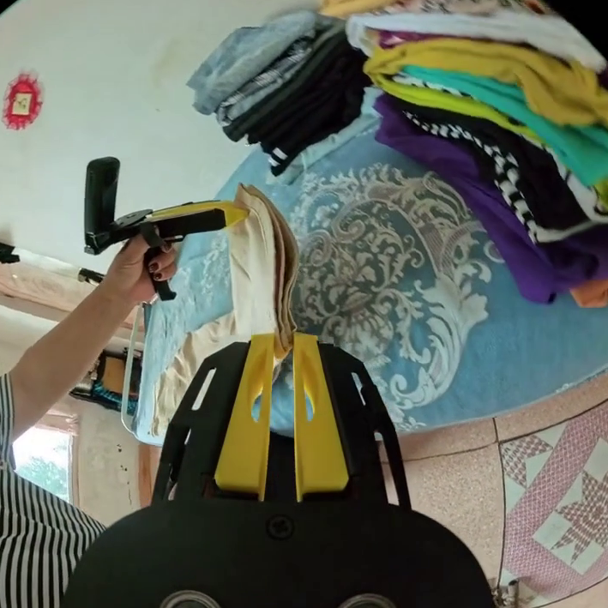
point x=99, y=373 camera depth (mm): 2156
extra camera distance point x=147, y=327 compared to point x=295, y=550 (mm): 1458
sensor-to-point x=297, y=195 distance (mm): 584
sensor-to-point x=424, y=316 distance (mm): 273
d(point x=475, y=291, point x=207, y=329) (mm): 663
